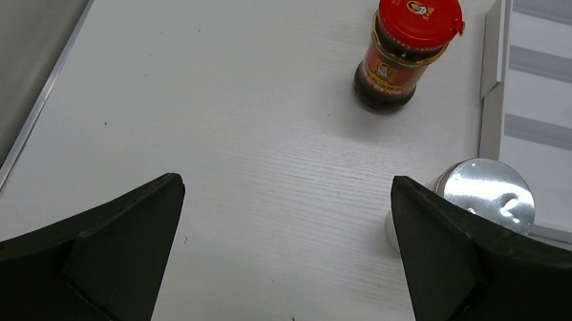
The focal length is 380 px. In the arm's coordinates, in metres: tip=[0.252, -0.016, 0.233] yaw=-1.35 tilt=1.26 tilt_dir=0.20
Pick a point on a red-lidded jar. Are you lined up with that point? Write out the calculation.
Red-lidded jar: pixel (418, 17)
Going straight down, the gripper lands at: (279, 244)
Error right in the image: about 0.102 m
Error up in the image: about 0.154 m
Image right, in the arm's axes = (cos(yaw), sin(yaw)) = (cos(-1.35), sin(-1.35)) = (0.219, -0.976)
Image up, in the arm's axes = (-sin(yaw), cos(yaw)) = (0.976, 0.219)
Move = error right * image right + error up * image up = 0.102 * (0.219, -0.976) + 0.154 * (0.976, 0.219) = (0.173, -0.066) m
Goal = tip + move = (0.252, -0.016) + (0.173, -0.066) = (0.425, -0.082) m
Distance to move = sqrt(0.173^2 + (-0.066)^2) = 0.185 m
Lined up (within 0.02 m)? 0.185 >= 0.02, so no
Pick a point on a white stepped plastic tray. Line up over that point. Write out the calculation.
White stepped plastic tray: pixel (546, 70)
Going straight down, the gripper lands at: (279, 244)
Error right in the image: about 0.299 m
Error up in the image: about 0.192 m
Image right, in the arm's axes = (cos(yaw), sin(yaw)) = (cos(-1.35), sin(-1.35)) = (0.219, -0.976)
Image up, in the arm's axes = (-sin(yaw), cos(yaw)) = (0.976, 0.219)
Move = error right * image right + error up * image up = 0.299 * (0.219, -0.976) + 0.192 * (0.976, 0.219) = (0.253, -0.250) m
Goal = tip + move = (0.252, -0.016) + (0.253, -0.250) = (0.505, -0.266) m
Distance to move = sqrt(0.253^2 + (-0.250)^2) = 0.356 m
Lined up already (within 0.02 m)? 0.356 >= 0.02, so no
